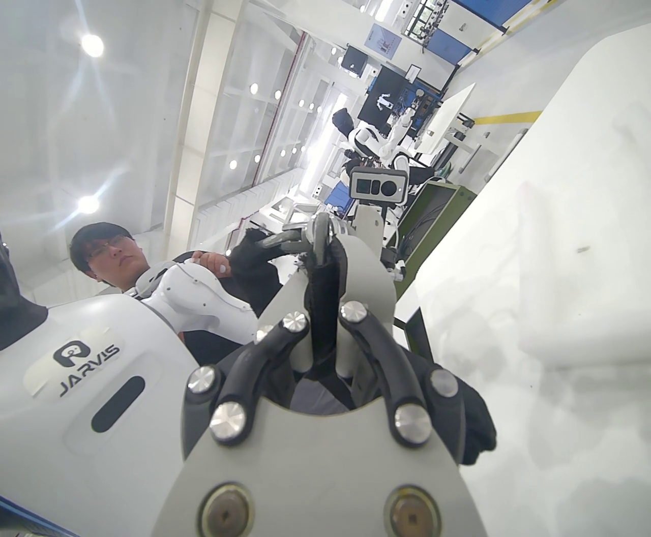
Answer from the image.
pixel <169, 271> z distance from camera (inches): 18.8
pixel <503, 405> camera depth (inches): 10.5
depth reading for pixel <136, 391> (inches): 11.1
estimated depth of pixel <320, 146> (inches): 218.2
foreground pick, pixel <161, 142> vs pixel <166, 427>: pixel <166, 427>
